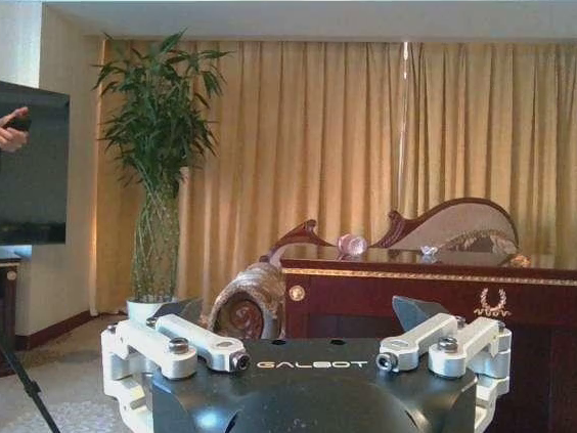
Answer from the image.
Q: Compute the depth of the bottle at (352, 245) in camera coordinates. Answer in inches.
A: Depth: 50.0 inches.
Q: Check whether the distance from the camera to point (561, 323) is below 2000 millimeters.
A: yes
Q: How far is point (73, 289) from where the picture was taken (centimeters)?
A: Roughly 304.3 centimeters from the viewpoint.
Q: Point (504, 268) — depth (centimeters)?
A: Looks like 111.8 centimeters.
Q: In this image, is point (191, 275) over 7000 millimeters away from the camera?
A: no
